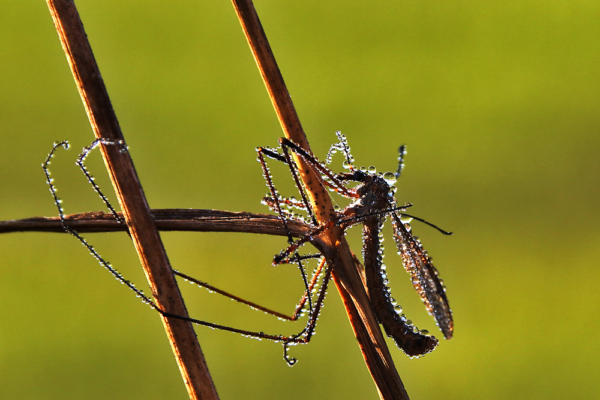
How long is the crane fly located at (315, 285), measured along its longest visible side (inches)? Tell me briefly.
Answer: close to 1.5 in
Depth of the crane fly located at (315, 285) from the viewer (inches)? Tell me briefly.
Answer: Looks like 2.2 in.
